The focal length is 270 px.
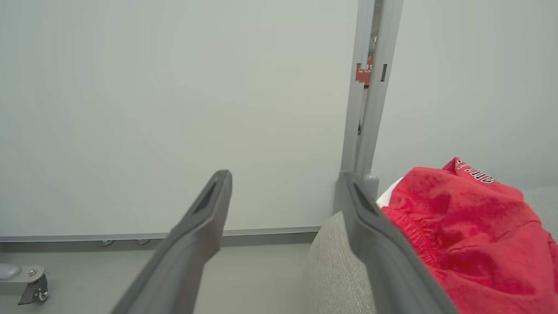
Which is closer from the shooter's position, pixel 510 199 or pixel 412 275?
pixel 412 275

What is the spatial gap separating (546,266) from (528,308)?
3.7cm

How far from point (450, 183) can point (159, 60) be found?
55.1 cm

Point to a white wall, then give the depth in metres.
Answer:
[116, 97], 0.575 metres

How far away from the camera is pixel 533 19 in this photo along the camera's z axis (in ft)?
1.81

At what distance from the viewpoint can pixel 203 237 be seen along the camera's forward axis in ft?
0.27

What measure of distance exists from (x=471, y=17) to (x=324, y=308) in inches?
24.48

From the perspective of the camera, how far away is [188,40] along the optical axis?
54.0cm

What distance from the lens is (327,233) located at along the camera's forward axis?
0.39m

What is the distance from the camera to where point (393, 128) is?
0.64 m

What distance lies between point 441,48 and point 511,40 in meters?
0.16

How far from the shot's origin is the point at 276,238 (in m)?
0.83

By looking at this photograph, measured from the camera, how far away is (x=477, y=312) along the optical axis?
0.17 meters

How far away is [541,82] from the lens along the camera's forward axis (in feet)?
2.00

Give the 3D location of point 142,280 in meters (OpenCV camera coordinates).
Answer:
(-0.034, 0.031, 0.064)

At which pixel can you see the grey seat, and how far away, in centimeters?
(335, 294), 30.1 centimeters

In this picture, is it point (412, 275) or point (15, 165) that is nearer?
point (412, 275)

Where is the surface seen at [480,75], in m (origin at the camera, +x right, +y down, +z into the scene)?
(0.447, -0.180, 0.598)

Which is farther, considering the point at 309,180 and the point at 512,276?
the point at 309,180
